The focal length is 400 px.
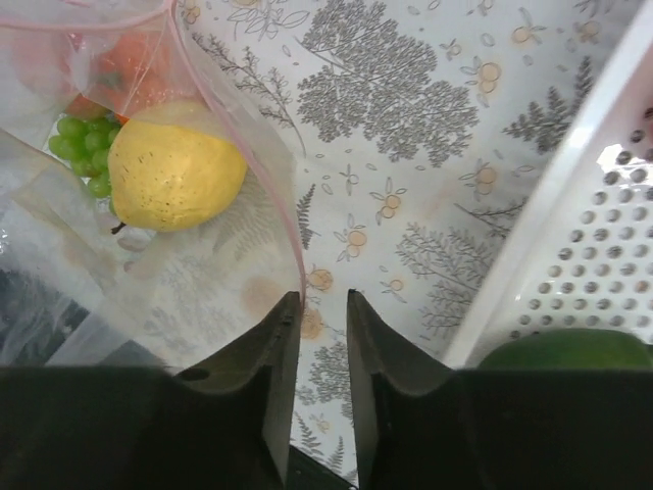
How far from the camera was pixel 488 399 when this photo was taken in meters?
0.03

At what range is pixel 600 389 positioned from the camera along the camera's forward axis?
0.107ft

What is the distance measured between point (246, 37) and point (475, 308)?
0.24m

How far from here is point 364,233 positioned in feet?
0.93

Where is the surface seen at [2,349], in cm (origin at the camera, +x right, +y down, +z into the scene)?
(-30.7, 9.5, 37.5)

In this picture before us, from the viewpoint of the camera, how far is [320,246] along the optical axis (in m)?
0.30

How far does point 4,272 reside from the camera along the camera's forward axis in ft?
1.40

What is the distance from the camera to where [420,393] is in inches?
1.65

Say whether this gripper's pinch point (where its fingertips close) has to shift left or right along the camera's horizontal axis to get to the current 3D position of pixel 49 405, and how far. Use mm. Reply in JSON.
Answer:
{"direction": "left", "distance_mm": 21}

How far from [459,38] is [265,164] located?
14.9 centimetres

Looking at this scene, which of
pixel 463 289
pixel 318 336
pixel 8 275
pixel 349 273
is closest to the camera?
pixel 463 289

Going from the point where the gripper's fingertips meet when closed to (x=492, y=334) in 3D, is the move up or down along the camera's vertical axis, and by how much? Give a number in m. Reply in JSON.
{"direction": "down", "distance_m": 0.036}

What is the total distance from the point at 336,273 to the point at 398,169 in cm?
8.7

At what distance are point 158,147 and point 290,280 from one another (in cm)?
13.8

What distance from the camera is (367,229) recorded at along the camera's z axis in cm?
28.2

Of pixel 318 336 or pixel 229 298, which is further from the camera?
pixel 229 298

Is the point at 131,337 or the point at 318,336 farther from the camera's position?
the point at 131,337

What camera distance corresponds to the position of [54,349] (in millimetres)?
398

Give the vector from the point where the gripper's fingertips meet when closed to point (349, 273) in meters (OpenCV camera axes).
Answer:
(0.018, -0.002, 0.145)

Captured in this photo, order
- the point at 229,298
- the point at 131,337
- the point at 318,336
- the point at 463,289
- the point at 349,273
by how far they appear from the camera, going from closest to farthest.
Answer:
the point at 463,289, the point at 349,273, the point at 318,336, the point at 229,298, the point at 131,337

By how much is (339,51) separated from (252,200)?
0.12 m

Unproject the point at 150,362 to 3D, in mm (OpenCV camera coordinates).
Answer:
(-174, 112, 394)

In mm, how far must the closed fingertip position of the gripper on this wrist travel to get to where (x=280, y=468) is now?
60

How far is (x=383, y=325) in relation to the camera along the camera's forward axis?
0.11m

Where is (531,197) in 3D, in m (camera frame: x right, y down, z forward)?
(0.083, -0.021, 0.163)

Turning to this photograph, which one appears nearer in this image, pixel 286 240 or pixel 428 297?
pixel 428 297

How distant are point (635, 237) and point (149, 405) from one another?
0.26 metres
